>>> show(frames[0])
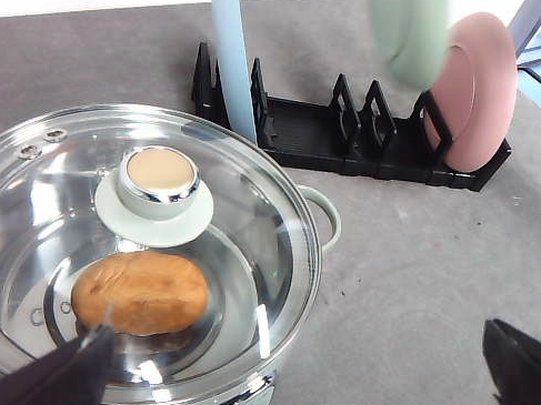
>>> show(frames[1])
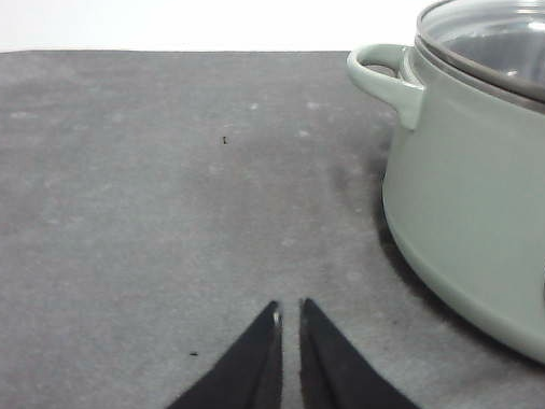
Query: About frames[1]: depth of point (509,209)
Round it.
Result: 21 cm.
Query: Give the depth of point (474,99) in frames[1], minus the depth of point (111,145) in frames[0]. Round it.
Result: -19 cm.
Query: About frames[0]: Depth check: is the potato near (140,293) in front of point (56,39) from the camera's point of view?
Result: Yes.
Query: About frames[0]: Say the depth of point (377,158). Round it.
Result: 66 cm.
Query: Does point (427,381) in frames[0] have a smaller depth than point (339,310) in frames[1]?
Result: No.
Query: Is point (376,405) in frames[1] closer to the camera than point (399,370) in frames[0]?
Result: Yes.
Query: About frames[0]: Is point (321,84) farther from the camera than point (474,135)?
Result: Yes.
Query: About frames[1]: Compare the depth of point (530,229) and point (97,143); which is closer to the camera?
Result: Point (530,229).
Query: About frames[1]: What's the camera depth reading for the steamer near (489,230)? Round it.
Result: 22 cm.
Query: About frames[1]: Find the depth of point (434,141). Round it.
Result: 24 cm.
